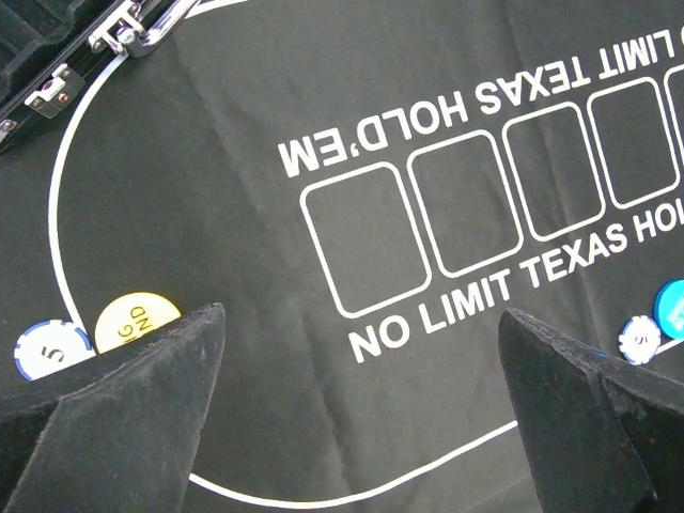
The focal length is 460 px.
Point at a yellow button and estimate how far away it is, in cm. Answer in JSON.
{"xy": [136, 319], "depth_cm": 27.8}
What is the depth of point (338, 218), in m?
0.311
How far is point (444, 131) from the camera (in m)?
0.327
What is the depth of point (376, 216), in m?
0.318
